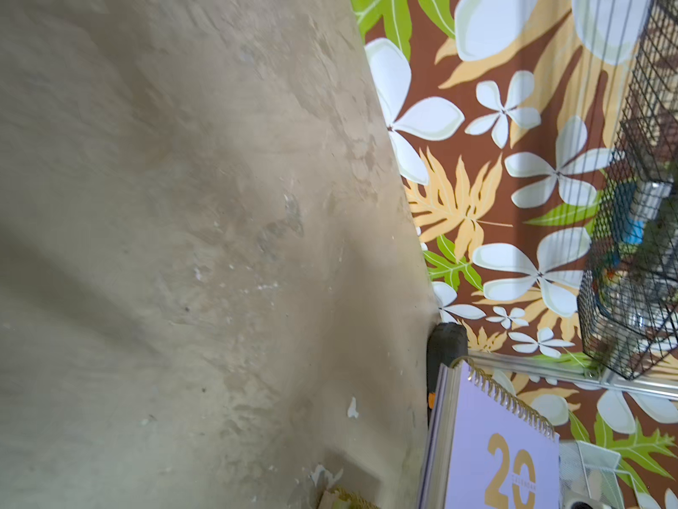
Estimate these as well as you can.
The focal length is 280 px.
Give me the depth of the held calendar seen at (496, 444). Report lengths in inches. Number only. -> 6.4
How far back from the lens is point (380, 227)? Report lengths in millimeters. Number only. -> 397
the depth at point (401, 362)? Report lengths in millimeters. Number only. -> 468
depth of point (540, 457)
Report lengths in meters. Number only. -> 0.192
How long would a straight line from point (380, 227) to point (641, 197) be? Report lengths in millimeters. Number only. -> 276
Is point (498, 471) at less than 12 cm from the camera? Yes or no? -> No.
